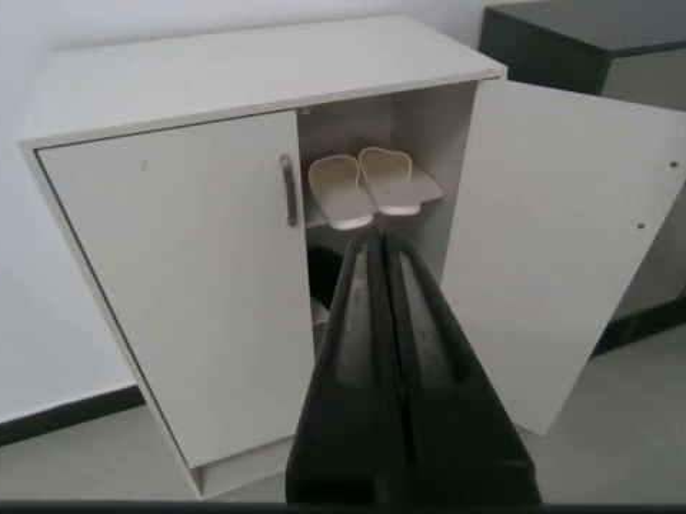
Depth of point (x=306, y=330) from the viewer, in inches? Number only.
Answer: 24.6
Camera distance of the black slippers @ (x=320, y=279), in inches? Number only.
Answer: 29.8
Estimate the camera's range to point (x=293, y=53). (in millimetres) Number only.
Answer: 519
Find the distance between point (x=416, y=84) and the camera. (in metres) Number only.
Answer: 0.454
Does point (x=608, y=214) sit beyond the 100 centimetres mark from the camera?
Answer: no
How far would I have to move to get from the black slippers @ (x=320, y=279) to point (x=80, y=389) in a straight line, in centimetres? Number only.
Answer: 50.8
